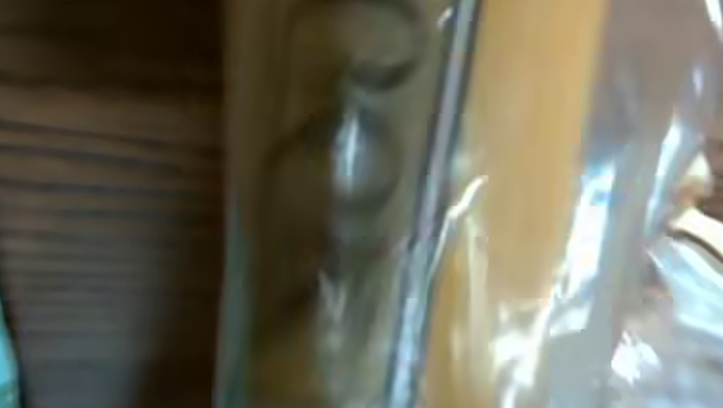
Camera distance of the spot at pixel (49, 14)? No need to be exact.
13 cm
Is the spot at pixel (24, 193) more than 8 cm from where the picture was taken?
yes
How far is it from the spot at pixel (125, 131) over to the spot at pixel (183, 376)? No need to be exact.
6 cm
